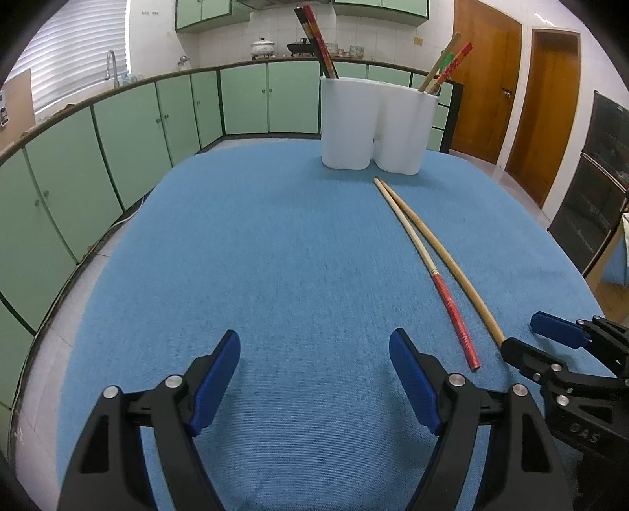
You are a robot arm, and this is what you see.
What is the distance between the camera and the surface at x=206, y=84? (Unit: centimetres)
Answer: 142.5 cm from the camera.
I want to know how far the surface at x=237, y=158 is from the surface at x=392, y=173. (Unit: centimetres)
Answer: Somewhere around 22.9 cm.
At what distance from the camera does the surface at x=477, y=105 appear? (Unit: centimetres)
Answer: 168.4 cm.
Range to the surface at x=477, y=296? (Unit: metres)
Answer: Around 0.155 m.
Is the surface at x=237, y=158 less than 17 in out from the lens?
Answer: Yes.
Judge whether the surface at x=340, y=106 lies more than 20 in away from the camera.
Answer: No.
